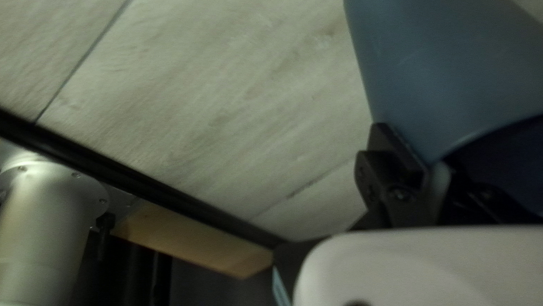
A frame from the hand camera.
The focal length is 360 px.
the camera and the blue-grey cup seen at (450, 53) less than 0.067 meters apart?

no

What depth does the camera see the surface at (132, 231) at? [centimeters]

53.1 centimeters

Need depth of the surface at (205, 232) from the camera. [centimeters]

55.4 centimeters

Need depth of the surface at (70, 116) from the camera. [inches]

14.1 inches

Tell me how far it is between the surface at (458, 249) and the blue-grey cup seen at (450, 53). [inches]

3.0 inches

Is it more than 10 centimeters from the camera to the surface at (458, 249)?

no

